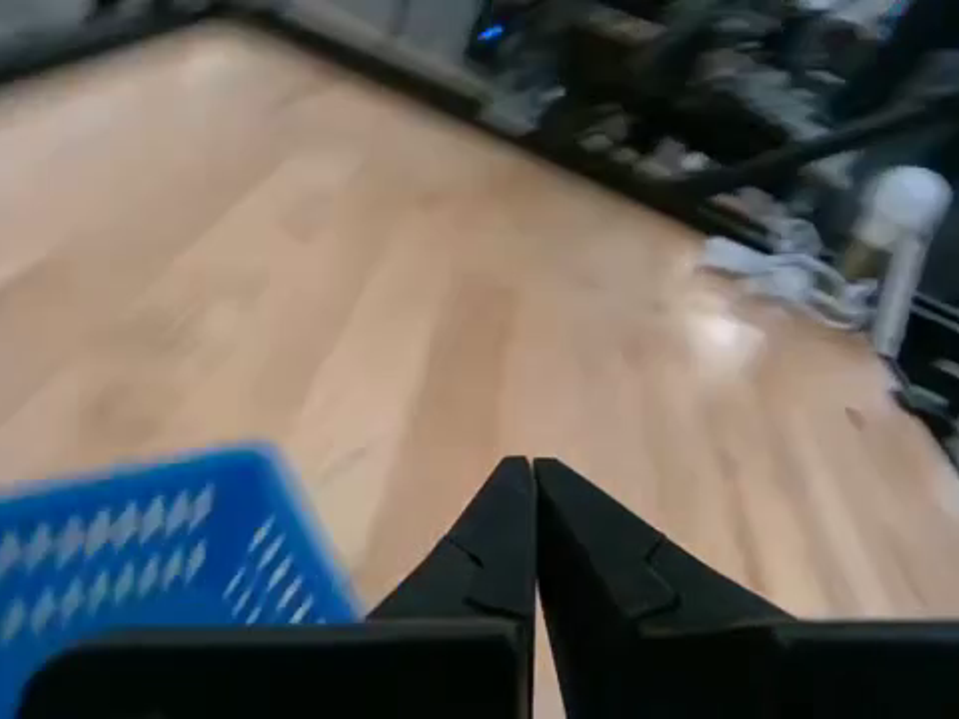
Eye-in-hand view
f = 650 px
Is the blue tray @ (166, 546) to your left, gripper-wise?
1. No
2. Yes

2

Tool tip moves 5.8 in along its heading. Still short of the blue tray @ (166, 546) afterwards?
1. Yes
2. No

2

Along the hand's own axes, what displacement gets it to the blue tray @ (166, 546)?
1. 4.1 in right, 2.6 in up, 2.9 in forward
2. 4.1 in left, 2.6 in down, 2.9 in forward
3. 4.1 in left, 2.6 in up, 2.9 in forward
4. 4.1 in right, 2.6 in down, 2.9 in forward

2

